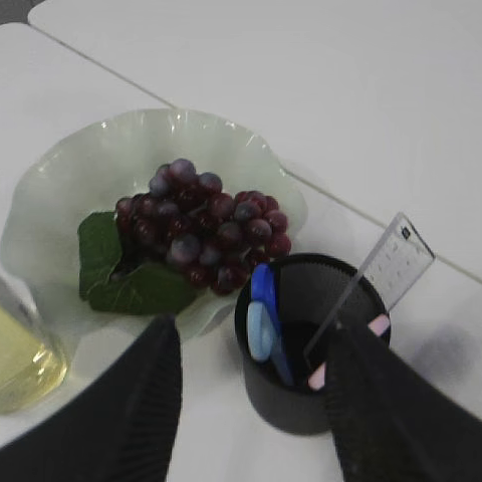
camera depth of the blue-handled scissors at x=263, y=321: 24.1 cm
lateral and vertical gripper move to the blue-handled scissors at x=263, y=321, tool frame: 0.8 cm right, 7.1 cm down
